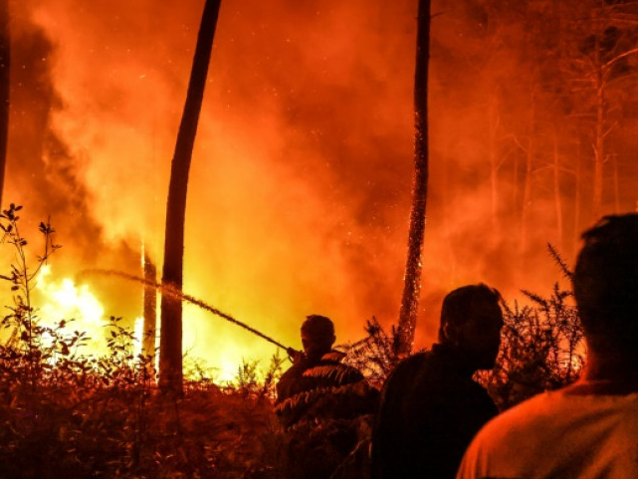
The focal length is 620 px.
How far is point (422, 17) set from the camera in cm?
1087

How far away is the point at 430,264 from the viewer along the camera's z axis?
2917 centimetres

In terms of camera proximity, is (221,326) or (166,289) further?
(221,326)

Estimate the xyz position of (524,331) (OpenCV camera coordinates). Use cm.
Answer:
(171, 76, 517)

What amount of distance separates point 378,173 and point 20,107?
15.5 meters

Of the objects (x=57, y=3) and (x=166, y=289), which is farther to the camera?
(x=57, y=3)

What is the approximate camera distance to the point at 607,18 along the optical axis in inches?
728

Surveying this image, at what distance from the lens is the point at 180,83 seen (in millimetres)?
19904

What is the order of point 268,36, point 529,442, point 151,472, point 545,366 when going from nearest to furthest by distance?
point 529,442
point 545,366
point 151,472
point 268,36

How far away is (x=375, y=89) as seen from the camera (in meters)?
27.1

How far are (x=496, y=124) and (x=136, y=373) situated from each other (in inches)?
1000

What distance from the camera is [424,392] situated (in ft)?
8.80

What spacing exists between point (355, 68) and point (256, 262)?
936 centimetres

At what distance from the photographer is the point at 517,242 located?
104 feet

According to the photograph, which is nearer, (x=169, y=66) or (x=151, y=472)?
(x=151, y=472)

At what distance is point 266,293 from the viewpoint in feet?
77.1

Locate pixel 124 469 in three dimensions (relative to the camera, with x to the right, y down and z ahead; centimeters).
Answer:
(-173, 205, 552)

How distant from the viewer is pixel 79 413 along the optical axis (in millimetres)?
6394

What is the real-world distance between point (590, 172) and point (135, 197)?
2694 cm

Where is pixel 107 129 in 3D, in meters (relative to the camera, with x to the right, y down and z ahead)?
(-7.04, -3.65, 20.66)

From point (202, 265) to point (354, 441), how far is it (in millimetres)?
18558

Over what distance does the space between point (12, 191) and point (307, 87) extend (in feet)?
39.3

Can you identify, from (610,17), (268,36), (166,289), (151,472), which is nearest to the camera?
(151,472)
